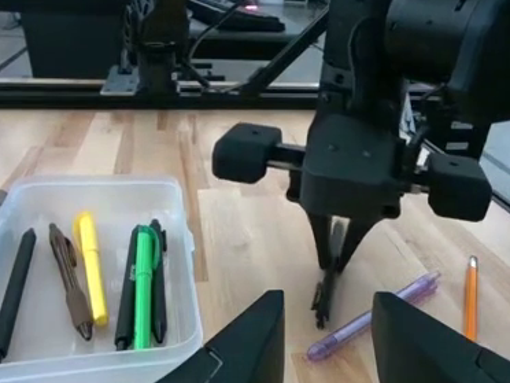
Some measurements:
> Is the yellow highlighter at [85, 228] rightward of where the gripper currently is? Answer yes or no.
no
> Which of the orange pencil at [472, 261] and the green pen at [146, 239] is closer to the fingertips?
green pen
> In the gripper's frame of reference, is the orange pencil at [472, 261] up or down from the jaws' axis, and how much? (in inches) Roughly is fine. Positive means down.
4
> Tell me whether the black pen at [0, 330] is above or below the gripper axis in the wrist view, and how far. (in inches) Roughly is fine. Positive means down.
4
